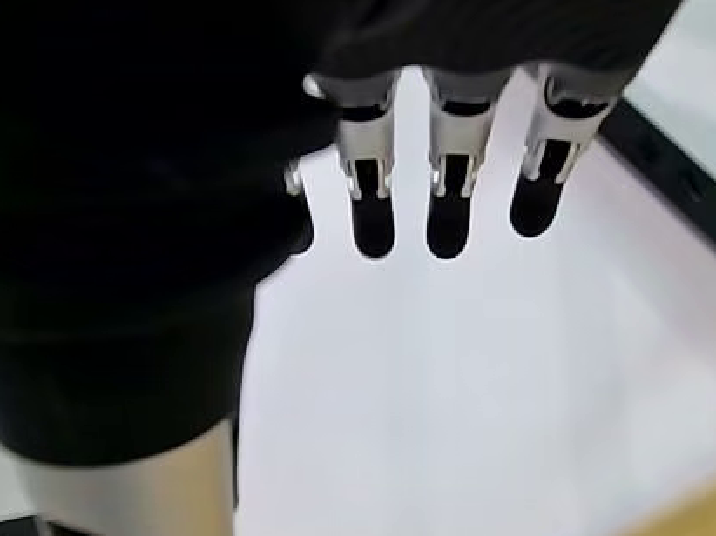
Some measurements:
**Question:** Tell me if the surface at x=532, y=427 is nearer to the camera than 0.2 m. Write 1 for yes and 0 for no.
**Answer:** 0

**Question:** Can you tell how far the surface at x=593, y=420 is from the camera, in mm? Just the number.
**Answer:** 359

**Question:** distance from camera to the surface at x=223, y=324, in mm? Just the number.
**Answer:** 63

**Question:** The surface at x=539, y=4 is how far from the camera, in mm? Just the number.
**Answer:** 73

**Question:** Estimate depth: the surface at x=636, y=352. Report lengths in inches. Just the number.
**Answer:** 14.1

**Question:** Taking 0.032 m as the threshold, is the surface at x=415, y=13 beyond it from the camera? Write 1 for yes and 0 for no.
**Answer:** 1

